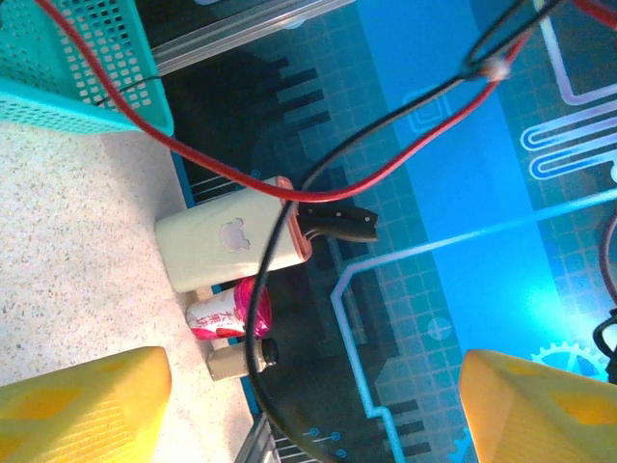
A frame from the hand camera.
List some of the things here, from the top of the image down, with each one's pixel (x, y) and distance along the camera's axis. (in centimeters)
teal plastic basket: [45, 81]; 42.2 cm
pink and white can: [224, 314]; 55.5 cm
small jar with black lid: [228, 362]; 58.8 cm

